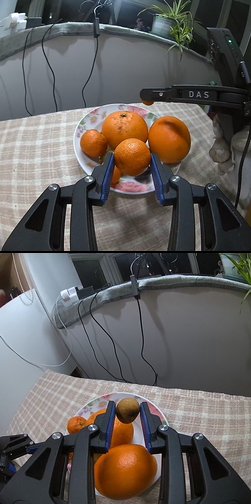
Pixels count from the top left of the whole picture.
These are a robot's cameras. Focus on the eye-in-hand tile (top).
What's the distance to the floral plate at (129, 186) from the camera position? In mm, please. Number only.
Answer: 138
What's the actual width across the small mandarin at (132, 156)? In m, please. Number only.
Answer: 0.033
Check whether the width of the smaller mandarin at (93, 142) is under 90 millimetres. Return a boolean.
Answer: True
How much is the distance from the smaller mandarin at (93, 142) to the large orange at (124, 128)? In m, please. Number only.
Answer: 0.046
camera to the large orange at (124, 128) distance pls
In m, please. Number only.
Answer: 0.165
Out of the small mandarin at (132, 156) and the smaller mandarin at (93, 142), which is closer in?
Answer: small mandarin
